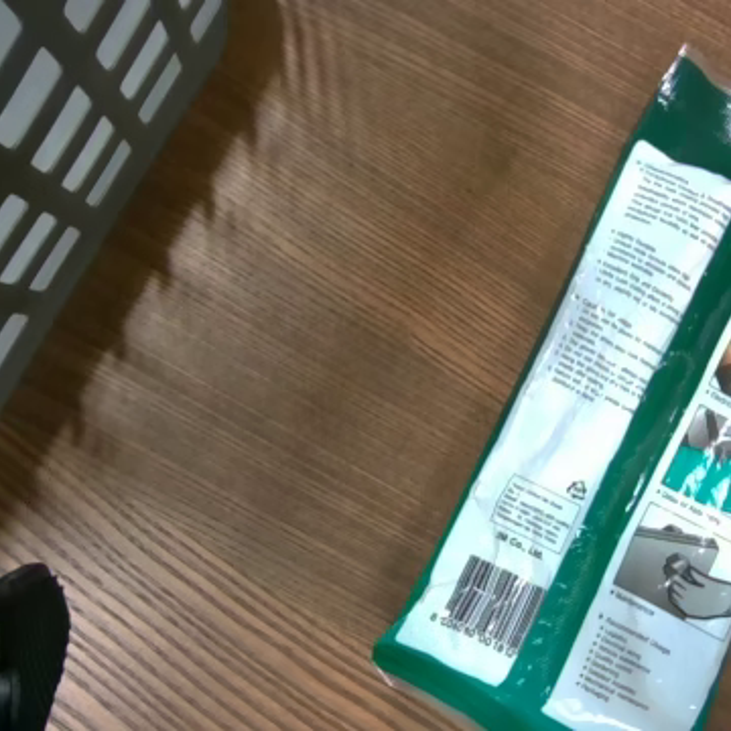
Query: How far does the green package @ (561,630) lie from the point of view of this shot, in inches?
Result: 10.6 inches
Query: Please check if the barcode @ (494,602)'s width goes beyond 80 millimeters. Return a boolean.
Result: false
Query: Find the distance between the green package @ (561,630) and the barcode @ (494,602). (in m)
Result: 0.031 meters
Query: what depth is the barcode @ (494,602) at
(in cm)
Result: 26.8 centimeters
